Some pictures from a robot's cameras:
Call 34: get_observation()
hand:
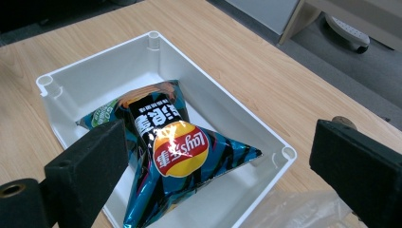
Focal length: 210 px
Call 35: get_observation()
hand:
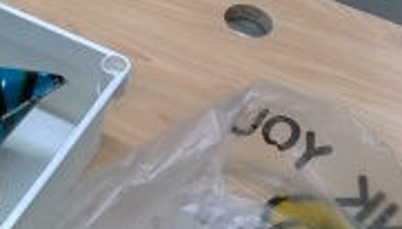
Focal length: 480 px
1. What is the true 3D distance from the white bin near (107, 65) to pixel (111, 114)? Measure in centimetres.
7.9cm.
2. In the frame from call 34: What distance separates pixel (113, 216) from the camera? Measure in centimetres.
24.1cm.
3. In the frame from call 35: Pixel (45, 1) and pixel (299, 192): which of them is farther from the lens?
Pixel (45, 1).
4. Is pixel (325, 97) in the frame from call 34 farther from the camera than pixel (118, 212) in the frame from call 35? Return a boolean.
True
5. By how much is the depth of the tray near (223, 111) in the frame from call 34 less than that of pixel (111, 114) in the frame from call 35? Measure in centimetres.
7.1cm.
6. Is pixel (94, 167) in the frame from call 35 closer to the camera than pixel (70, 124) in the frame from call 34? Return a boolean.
False
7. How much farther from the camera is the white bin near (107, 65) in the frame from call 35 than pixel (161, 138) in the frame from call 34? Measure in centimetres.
11.0cm.
